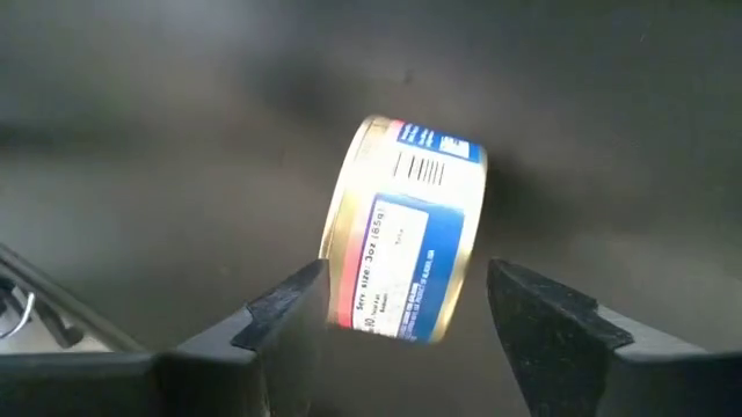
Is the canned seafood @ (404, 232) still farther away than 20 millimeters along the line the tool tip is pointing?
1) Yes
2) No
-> 2
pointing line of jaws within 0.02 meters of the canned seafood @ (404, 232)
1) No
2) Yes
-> 2
